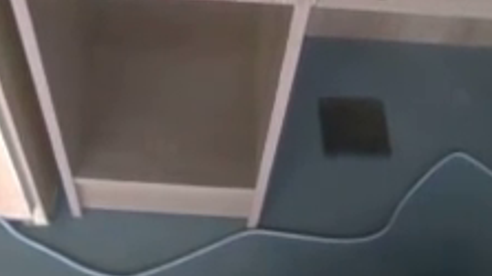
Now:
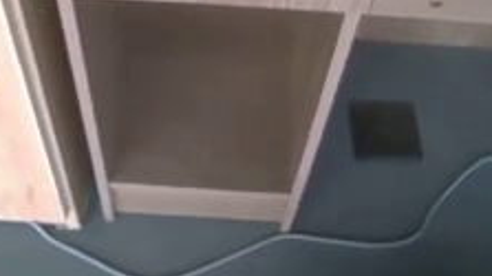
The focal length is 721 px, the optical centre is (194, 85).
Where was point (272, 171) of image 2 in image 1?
[238, 166]
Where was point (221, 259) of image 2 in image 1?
[188, 254]
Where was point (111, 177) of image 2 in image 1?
[76, 173]
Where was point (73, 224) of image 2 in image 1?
[40, 219]
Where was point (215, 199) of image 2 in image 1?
[180, 195]
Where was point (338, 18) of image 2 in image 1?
[288, 11]
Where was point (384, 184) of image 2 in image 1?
[352, 180]
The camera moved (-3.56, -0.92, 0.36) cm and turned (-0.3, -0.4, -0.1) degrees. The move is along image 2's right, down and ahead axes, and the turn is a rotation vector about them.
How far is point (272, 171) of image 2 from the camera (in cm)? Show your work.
Match in image 1: (238, 166)
Lens distortion: small
Without the rotation = (238, 166) rotated by (0.3, 0.4, 0.1) degrees = (243, 162)
Shift in x = 243 − 272 = -29 px
Pixels from centre = 243 − 194 = 49 px
Depth = (focal length × move right − pixels from centre × move ahead) ÷ shift = (721 × (-3.56) − 49 × 0.36) ÷ (-29) = (-2566.76 − 17.64) ÷ (-29) = -2584.4 ÷ (-29) = 89.1 cm
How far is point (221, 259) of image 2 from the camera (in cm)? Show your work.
Match in image 1: (188, 254)
Lens distortion: small
Without the rotation = (188, 254) rotated by (0.3, 0.4, 0.1) degrees = (193, 250)
Shift in x = 193 − 221 = -28 px
Pixels from centre = 193 − 194 = -1 px
Depth = (focal length × move right − pixels from centre × move ahead) ÷ shift = (721 × (-3.56) − (-1) × 0.36) ÷ (-28) = (-2566.76 − (-0.36)) ÷ (-28) = -2566.4 ÷ (-28) = 91.7 cm
